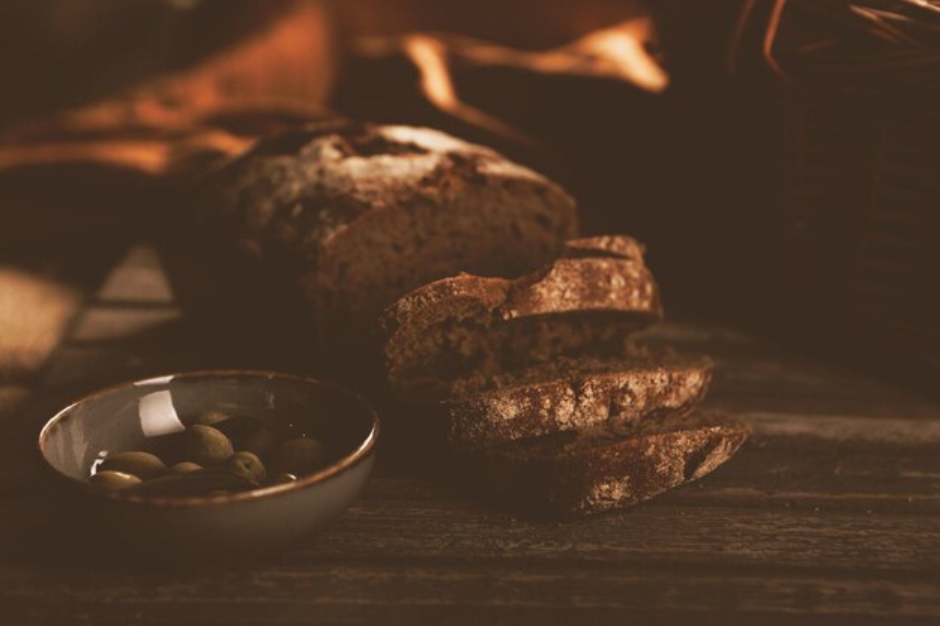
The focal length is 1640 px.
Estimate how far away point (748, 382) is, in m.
0.83
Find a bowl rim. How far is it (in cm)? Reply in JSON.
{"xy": [233, 496], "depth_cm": 58.6}
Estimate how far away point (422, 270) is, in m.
0.82
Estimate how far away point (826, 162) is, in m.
0.81
